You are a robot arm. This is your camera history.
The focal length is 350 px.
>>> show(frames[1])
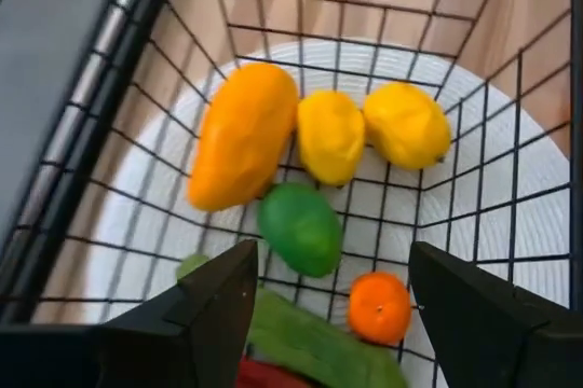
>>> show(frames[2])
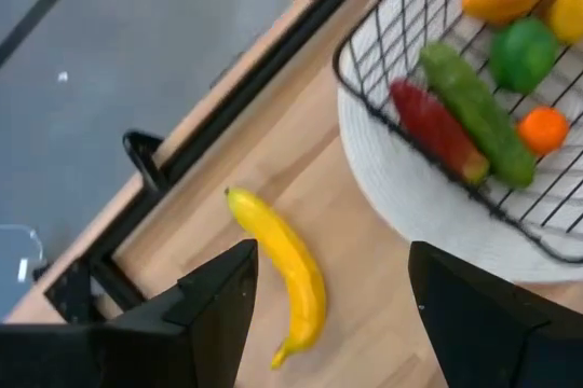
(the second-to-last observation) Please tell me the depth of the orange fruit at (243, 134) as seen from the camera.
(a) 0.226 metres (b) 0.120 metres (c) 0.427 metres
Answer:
a
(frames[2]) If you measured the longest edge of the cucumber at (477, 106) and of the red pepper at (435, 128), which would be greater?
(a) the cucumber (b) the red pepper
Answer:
a
